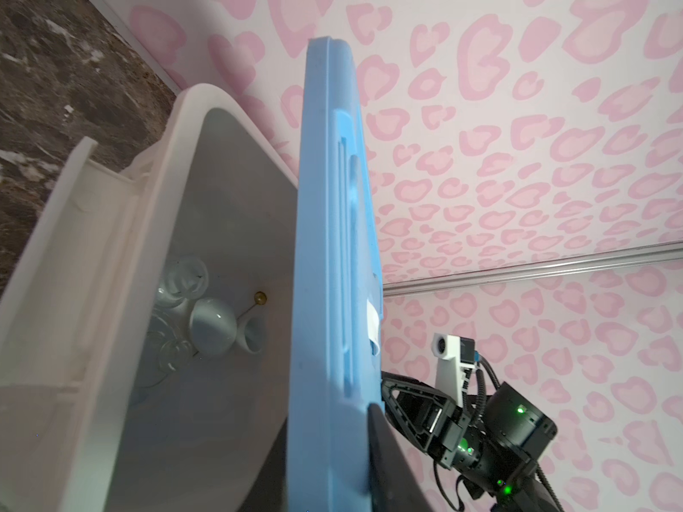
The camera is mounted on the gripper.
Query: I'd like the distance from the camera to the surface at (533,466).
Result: approximately 35.5 cm
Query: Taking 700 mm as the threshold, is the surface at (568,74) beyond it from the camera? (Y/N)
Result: N
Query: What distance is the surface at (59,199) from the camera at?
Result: approximately 11.6 cm
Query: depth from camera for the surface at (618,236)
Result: approximately 69.7 cm
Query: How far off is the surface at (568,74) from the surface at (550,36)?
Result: approximately 6.8 cm
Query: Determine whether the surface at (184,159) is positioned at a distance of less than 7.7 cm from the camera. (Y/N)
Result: N
